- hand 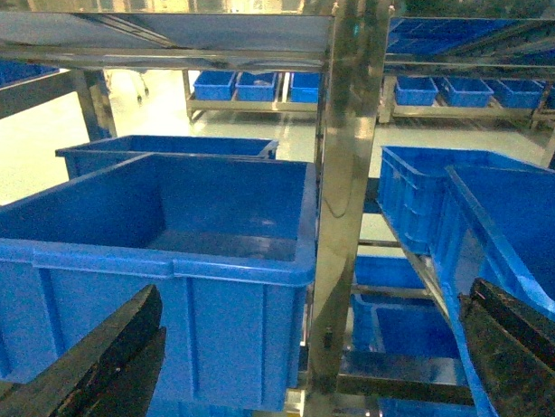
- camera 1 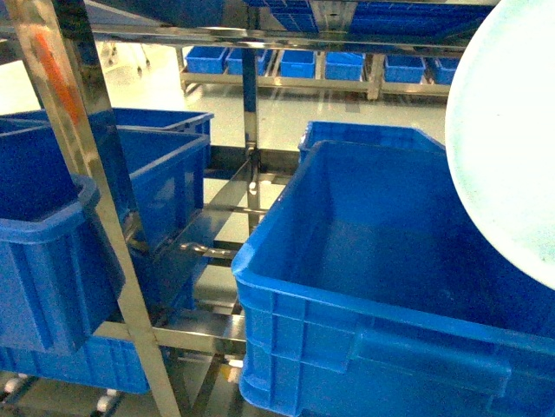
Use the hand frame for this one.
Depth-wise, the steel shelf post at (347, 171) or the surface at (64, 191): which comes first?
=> the steel shelf post at (347, 171)
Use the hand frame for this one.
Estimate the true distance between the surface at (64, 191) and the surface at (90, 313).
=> approximately 23.9 centimeters
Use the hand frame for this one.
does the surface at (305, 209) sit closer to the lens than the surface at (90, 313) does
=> no
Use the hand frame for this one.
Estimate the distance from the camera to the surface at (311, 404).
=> approximately 45.8 centimeters
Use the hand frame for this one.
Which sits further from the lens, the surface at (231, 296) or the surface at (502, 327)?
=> the surface at (231, 296)
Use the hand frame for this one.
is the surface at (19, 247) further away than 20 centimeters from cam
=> yes
